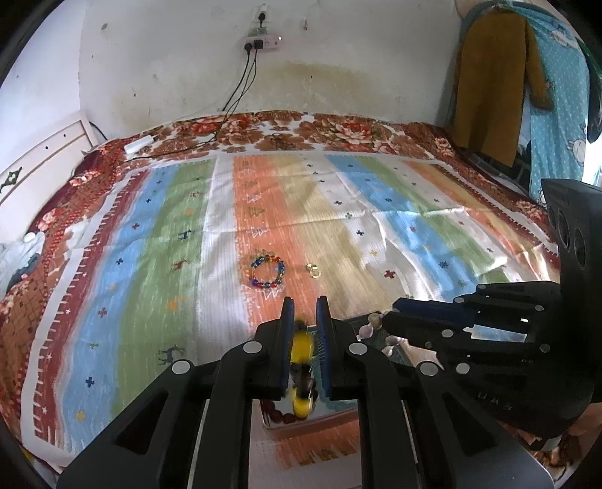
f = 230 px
Say the depth of the spot at x=491, y=280. (Unit: cm) Round it. Tell me briefly.
Looks like 36cm.
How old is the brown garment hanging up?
Can't tell from the photo.
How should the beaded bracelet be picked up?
Gently, without pulling its string.
Say the depth of the striped cover located at x=150, y=263. (Unit: cm) Round it. Answer in a sentence.
That's 33cm.
What is the distance between the camera and the spot at x=195, y=344 (cm)? Round it. Answer in a sentence.
It's roughly 24cm from the lens.
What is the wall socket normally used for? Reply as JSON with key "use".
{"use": "supplying electricity to plugged-in devices"}
What's the distance from my viewpoint to the spot at x=443, y=239 (cm)? Round it. Tell me briefly.
46cm.
